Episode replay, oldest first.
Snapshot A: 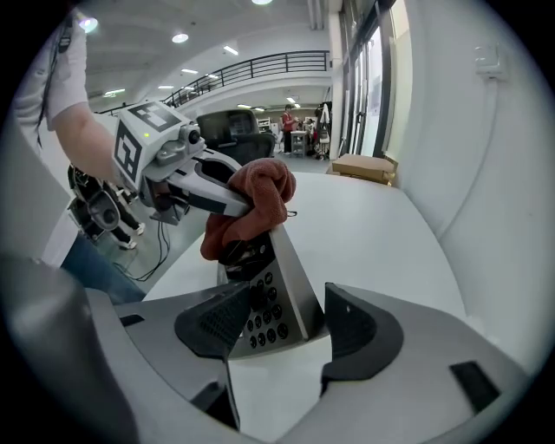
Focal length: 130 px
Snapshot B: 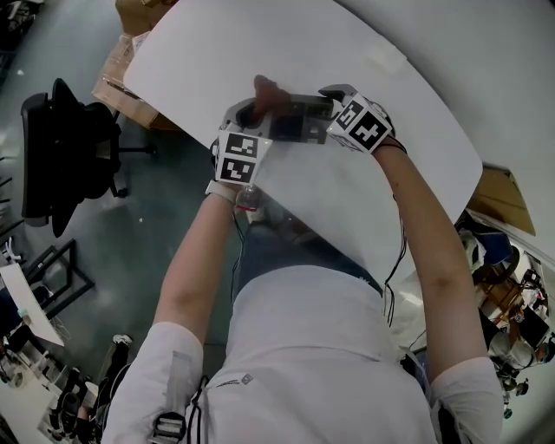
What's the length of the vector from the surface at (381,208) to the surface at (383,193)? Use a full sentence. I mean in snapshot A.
Between the surface at (381,208) and the surface at (383,193), the distance is 5.0 in.

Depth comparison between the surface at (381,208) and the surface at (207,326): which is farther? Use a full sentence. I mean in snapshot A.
Checking the surface at (381,208) against the surface at (207,326), the farther from the camera turns out to be the surface at (381,208).

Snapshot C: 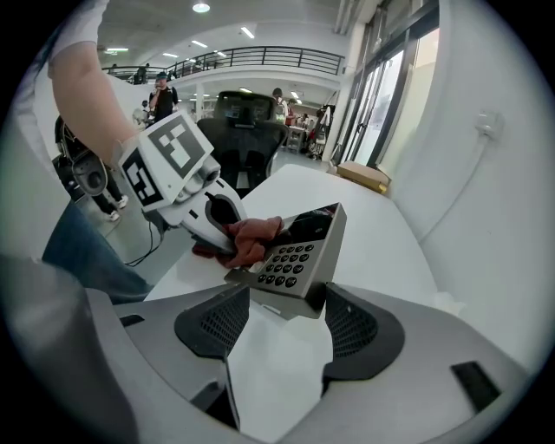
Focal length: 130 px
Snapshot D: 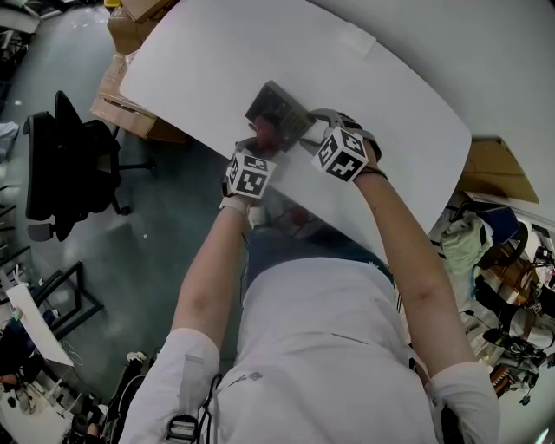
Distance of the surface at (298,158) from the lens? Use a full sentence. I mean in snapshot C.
The surface at (298,158) appears at a camera distance of 132.1 in.

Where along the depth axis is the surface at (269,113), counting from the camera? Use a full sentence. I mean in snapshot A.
The surface at (269,113) sits 152.5 in from the camera.

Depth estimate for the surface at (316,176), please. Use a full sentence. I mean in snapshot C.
The surface at (316,176) is at a depth of 22.9 in.

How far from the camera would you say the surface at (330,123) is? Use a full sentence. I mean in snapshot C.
The scene depth at the surface at (330,123) is 117.5 in.

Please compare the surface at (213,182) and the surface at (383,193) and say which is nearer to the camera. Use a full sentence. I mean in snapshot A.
Weighing the surface at (213,182) against the surface at (383,193) for camera distance, the nearer is the surface at (213,182).

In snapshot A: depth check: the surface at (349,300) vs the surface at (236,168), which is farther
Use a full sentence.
From the camera's viewpoint, the farther of the surface at (349,300) and the surface at (236,168) is the surface at (236,168).

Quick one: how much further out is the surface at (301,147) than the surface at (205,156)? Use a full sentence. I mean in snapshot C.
The surface at (301,147) sits deeper in the scene than the surface at (205,156), by 140.2 in.

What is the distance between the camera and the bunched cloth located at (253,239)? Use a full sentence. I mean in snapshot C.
The scene depth at the bunched cloth located at (253,239) is 6.4 in.

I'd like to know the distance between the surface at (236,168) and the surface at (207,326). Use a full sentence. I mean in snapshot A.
distance from the surface at (236,168) to the surface at (207,326) is roughly 7.0 in

